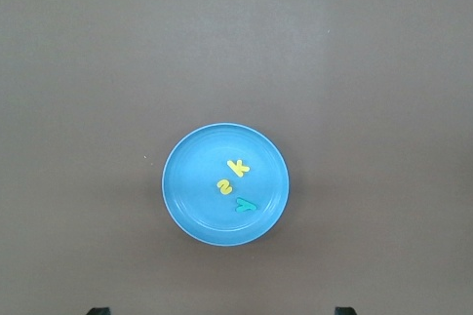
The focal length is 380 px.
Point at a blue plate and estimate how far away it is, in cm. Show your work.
Position in the image: (196, 178)
Opposite edges: (162, 184), (289, 184)
Size in pixels = 289 - 162 = 127 px
Actual size ~ 19.8 cm
Depth = focal length * actual size / size in pixels = 380 * 19.8 / 127 = 59.2 cm
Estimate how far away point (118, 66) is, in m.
0.577
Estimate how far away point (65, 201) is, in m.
0.616
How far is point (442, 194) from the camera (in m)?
0.630
